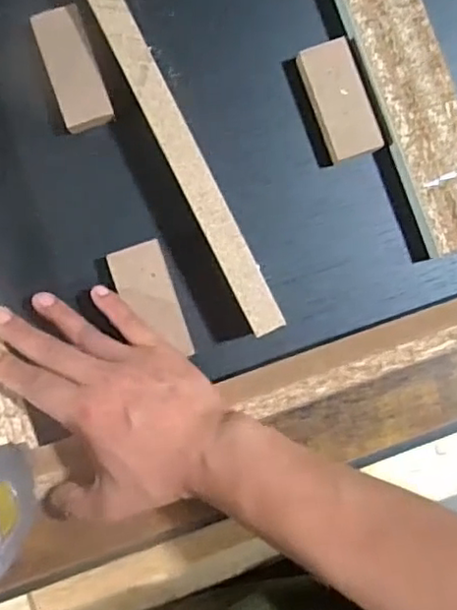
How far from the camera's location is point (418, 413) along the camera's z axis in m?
0.407

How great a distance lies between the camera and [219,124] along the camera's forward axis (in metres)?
0.425

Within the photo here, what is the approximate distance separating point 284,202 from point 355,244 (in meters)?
0.058

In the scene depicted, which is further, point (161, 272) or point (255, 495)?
point (161, 272)

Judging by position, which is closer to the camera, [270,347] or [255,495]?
[255,495]

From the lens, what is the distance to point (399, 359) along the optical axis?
15.70 inches

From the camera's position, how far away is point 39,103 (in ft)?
1.357

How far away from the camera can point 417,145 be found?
15.64 inches

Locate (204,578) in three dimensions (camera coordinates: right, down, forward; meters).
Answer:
(-0.016, 0.186, 0.437)

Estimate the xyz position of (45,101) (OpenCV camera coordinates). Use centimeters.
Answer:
(-12.5, -13.9, 41.4)

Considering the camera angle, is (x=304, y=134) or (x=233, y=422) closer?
(x=233, y=422)

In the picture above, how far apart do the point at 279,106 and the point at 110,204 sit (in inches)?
5.40

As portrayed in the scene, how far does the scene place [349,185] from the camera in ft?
1.362

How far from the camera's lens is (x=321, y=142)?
0.414 meters

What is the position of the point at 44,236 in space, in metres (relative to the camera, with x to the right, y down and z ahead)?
(-0.126, -0.047, 0.422)

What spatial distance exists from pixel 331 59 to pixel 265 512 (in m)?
0.286

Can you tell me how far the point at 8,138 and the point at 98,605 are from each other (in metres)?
0.321

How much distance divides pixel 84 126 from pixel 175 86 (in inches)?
2.77

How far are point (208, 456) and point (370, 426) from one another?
0.128m

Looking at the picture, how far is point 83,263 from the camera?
16.77 inches

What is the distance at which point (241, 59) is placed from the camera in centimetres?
41.9
